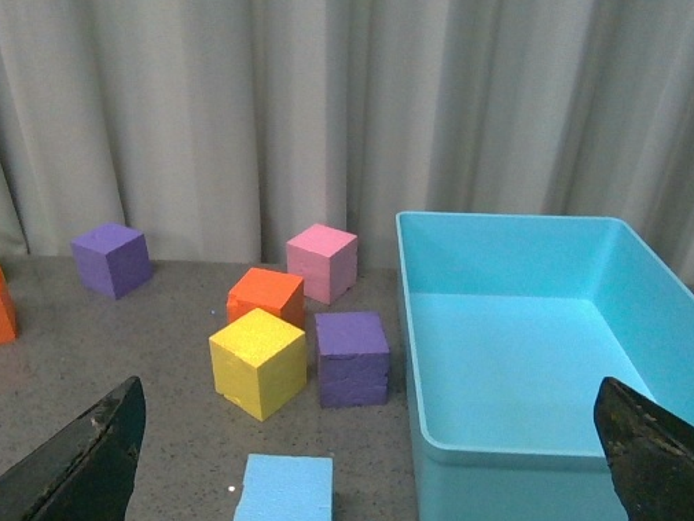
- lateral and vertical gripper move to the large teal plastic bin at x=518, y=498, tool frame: 11.7 centimetres to the right, 21.9 centimetres down
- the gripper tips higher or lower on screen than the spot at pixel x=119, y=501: higher
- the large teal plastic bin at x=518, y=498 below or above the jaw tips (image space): below
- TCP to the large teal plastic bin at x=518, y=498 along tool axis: 14.3 centimetres
